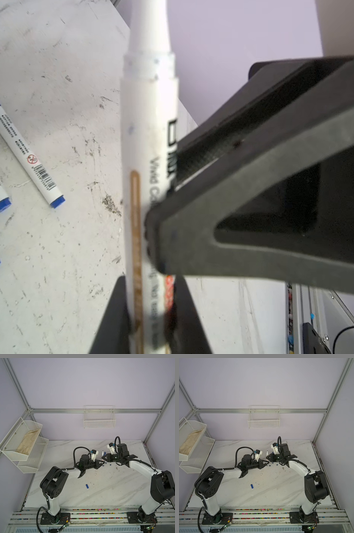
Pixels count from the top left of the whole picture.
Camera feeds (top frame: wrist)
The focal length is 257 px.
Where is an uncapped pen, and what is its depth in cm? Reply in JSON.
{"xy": [150, 100], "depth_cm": 5.5}
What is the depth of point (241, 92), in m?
0.10
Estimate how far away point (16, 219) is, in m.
0.21
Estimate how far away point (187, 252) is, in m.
0.06
